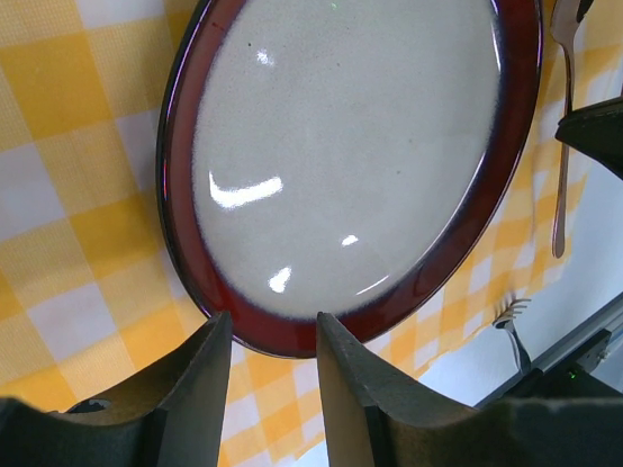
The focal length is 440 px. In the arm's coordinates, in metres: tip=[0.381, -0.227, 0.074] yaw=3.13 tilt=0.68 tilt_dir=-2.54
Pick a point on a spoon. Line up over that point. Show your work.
Spoon: at (565, 18)
Where the gripper would land: (218, 271)
Offset right in the picture ≈ 0.201 m
Offset up in the picture ≈ 0.090 m
Picture right, in the arm's axes = (cos(yaw), sin(yaw)) = (cos(3.13), sin(3.13)) = (-1.000, 0.012)
Picture up, in the arm's axes = (-sin(yaw), cos(yaw)) = (-0.012, -1.000)
Move = offset right × picture right + offset up × picture up = 0.201 × (-1.000, 0.012) + 0.090 × (-0.012, -1.000) = (-0.202, -0.088) m
Target = tip + move = (0.381, -0.227) + (-0.202, -0.088) = (0.179, -0.315) m
Distance to move = √((-0.202)² + (-0.088)²) = 0.220 m
Lined up before the move (within 0.02 m)? 0.220 ≥ 0.02, so no
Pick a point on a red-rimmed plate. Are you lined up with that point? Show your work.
Red-rimmed plate: at (327, 183)
Where the gripper would land: (218, 271)
Offset right in the picture ≈ 0.056 m
Offset up in the picture ≈ 0.027 m
Picture right, in the arm's axes = (cos(yaw), sin(yaw)) = (cos(3.13), sin(3.13)) = (-1.000, 0.012)
Picture up, in the arm's axes = (-sin(yaw), cos(yaw)) = (-0.012, -1.000)
Move = offset right × picture right + offset up × picture up = 0.056 × (-1.000, 0.012) + 0.027 × (-0.012, -1.000) = (-0.056, -0.026) m
Target = tip + move = (0.381, -0.227) + (-0.056, -0.026) = (0.325, -0.253) m
Distance to move = √((-0.056)² + (-0.026)²) = 0.062 m
Lined up (within 0.02 m)? 0.062 ≥ 0.02, so no
